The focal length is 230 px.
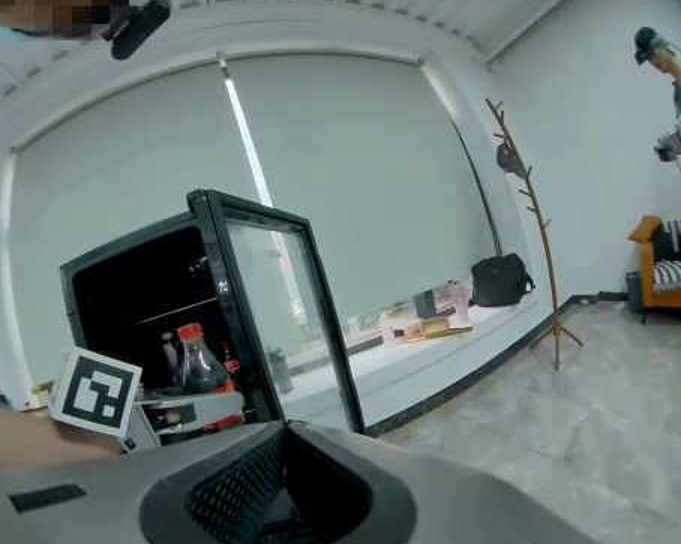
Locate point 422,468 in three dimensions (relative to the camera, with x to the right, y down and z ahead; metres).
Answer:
(0.033, 0.068, 0.064)

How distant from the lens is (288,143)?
4.055 ft

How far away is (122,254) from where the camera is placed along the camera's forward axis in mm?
325

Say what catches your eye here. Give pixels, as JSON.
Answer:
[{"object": "wooden coat stand", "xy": [549, 270]}]

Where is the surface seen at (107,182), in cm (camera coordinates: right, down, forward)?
(-124.6, -57.6, 84.0)

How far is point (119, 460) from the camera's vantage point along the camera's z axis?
3.9cm

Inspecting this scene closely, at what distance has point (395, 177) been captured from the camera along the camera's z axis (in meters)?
1.47

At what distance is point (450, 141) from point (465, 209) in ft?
1.92

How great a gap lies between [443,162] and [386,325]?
1328 mm

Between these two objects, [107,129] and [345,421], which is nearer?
[345,421]

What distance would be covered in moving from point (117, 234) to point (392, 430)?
70.29 inches

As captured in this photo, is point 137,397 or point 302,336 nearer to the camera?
point 137,397

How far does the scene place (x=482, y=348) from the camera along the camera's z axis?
1291 mm

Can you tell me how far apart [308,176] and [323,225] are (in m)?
0.30

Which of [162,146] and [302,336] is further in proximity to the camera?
[162,146]

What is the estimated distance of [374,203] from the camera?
54.31 inches

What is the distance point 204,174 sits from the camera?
105.0cm

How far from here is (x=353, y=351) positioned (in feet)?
4.15
